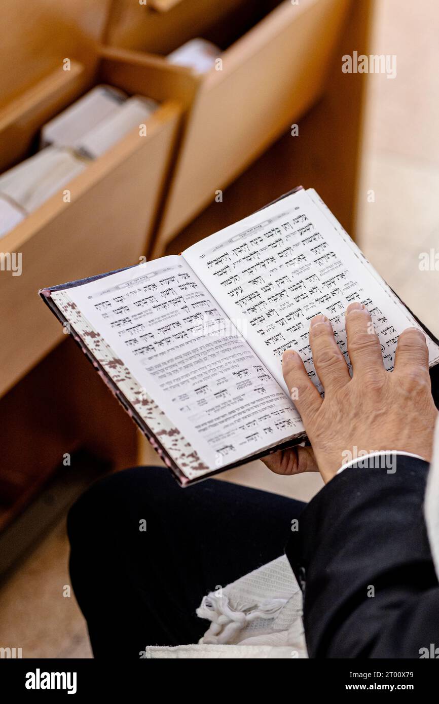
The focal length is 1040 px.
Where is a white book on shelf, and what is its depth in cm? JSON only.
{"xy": [81, 116], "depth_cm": 134.6}
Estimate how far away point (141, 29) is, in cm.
147.7
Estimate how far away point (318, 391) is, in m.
0.907
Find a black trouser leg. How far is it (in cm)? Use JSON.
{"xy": [165, 553], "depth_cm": 104.8}
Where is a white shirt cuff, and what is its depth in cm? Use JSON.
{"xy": [377, 456], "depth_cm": 84.3}
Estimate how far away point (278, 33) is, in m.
1.398
